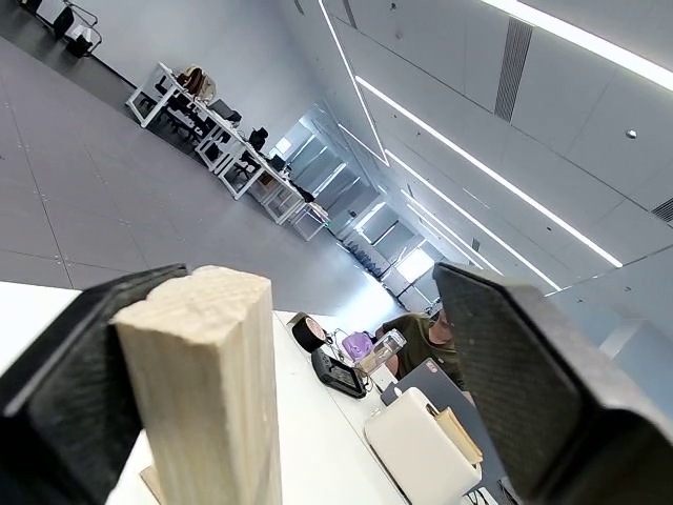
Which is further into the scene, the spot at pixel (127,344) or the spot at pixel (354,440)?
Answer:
The spot at pixel (354,440)
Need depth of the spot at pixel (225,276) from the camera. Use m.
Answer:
0.082m
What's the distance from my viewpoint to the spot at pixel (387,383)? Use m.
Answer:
1.093m
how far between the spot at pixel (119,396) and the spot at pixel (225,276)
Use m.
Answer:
0.033m
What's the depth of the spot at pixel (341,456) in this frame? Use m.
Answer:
0.615m
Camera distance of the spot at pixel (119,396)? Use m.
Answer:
0.060m
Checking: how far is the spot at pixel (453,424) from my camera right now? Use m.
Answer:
0.744m
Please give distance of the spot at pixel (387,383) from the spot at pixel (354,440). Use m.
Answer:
0.421m
